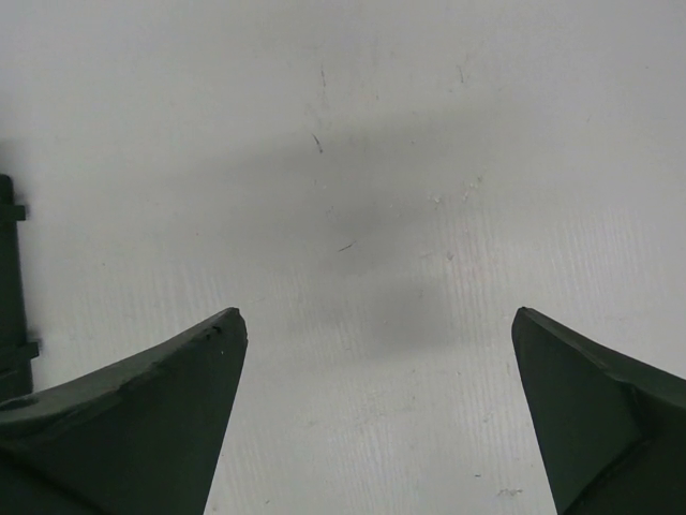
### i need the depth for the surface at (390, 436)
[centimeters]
Somewhere near 30 cm.

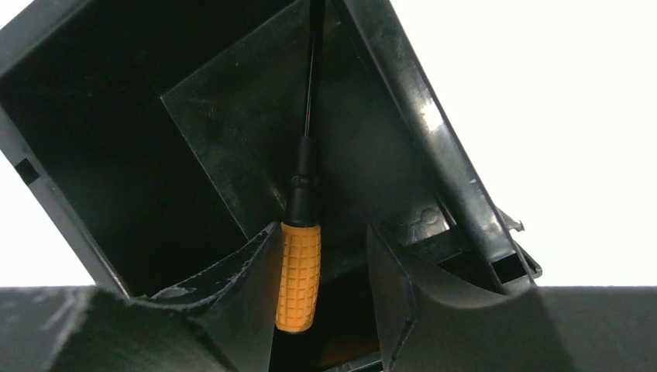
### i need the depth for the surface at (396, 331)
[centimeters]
Somewhere near 8 cm.

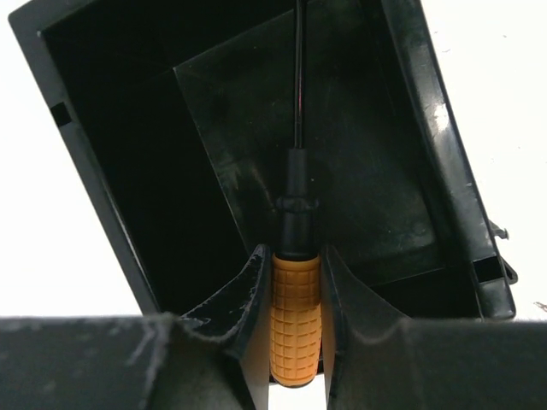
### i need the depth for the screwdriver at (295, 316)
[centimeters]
Somewhere near 13 cm.

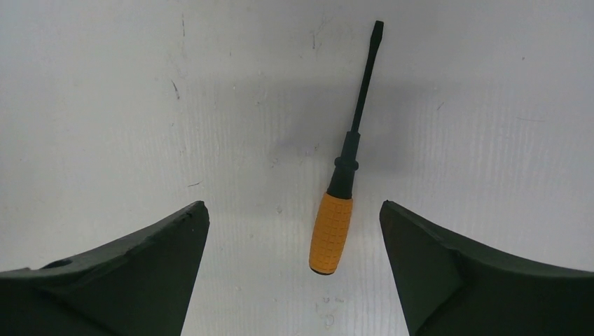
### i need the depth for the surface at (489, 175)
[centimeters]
Somewhere near 18 cm.

